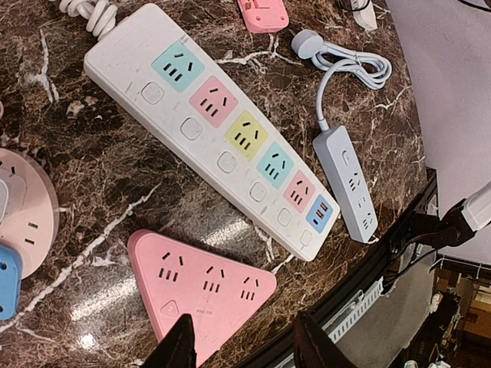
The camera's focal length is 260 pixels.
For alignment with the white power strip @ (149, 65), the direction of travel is left.
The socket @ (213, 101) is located 17 cm from the end effector's fingertips.
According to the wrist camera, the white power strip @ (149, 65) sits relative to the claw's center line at 10 cm up.
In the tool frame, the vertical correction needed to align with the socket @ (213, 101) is 6 cm up.
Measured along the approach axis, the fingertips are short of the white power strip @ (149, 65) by 14 cm.
